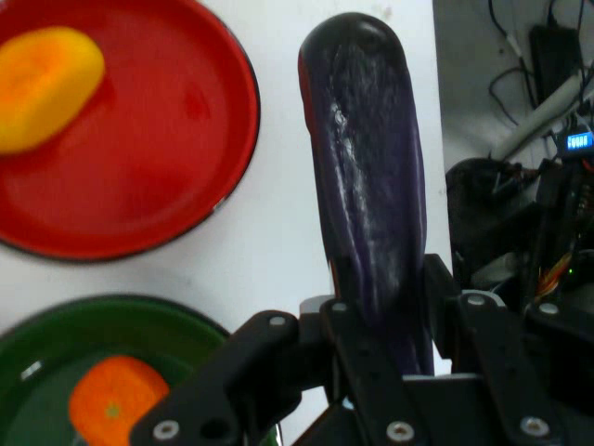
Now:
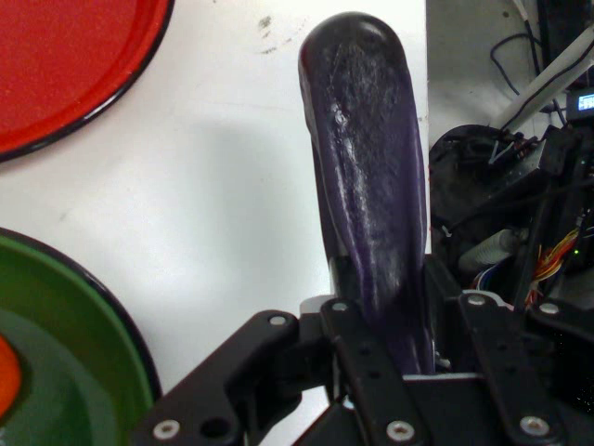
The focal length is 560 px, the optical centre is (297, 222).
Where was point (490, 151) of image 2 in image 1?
[493, 182]
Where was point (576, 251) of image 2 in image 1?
[571, 270]
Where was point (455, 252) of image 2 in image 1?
[466, 271]
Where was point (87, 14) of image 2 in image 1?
[193, 130]
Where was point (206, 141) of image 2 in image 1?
[284, 219]
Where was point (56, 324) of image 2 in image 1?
[196, 360]
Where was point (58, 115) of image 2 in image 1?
[184, 210]
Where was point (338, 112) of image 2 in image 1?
moved
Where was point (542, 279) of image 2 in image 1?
[543, 295]
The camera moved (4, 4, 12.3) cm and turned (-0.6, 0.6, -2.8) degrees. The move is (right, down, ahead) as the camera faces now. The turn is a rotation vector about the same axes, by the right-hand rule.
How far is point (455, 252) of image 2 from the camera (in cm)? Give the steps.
Match in image 1: (466, 271)
Lens distortion: small
Without the rotation = (466, 271) rotated by (0.6, -0.6, 2.8) degrees = (457, 273)
Shift in y = 273 - 252 = 21 px
Pixels from centre = 273 - 222 = 51 px
Depth = (focal length · move down - pixels from centre · move ahead) / shift = (560 · 4 - 51 · 12.3) / 21 = (2240 - 627.3) / 21 = 1612.7 / 21 = 76.8 cm
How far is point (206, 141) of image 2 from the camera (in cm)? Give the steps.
Match in image 1: (284, 219)
Lens distortion: small
Without the rotation = (284, 219) rotated by (0.6, -0.6, 2.8) degrees = (278, 212)
Shift in x = 278 - 206 = 72 px
Pixels from centre = 278 - 297 = -19 px
Depth = (focal length · move right - pixels from centre · move ahead) / shift = (560 · 4 - (-19) · 12.3) / 72 = (2240 - (-233.7)) / 72 = 2473.7 / 72 = 34.4 cm
